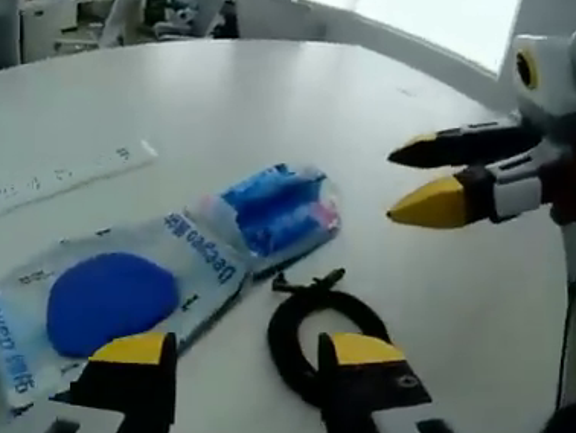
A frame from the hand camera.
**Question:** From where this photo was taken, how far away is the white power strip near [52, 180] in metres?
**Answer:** Approx. 0.300 m

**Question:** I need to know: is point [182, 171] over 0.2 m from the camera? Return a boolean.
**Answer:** True

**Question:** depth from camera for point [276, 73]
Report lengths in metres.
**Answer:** Approx. 0.686 m

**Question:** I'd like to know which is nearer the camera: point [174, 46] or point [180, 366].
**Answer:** Point [180, 366]

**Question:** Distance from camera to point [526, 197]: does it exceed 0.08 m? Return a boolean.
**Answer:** True

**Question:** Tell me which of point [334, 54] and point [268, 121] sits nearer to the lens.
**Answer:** Point [268, 121]

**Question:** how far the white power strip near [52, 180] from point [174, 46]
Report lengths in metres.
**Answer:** Approx. 0.622 m

